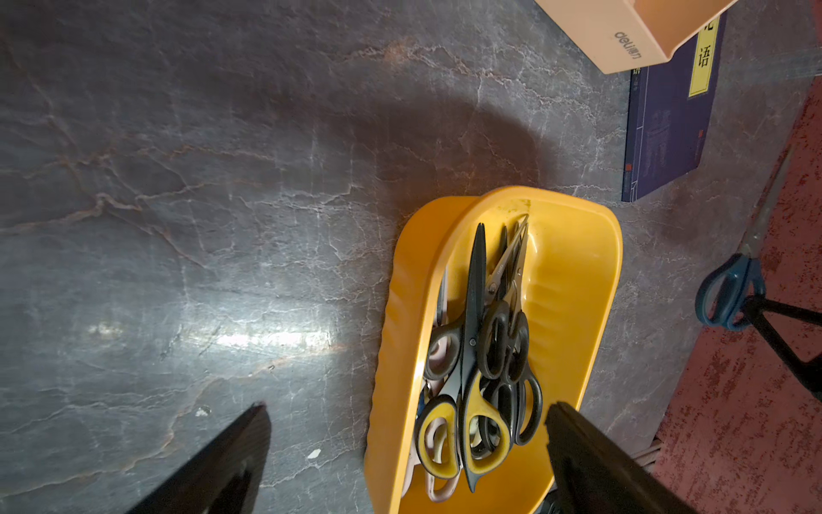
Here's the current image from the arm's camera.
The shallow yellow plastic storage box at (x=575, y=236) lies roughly 18.1 cm from the fingertips.
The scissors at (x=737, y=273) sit 36.8 cm from the gripper's fingertips.
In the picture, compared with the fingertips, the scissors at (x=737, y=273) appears higher.
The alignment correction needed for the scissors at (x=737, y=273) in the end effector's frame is 31.8 cm to the right and 5.2 cm down.
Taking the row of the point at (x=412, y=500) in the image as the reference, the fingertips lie above it.
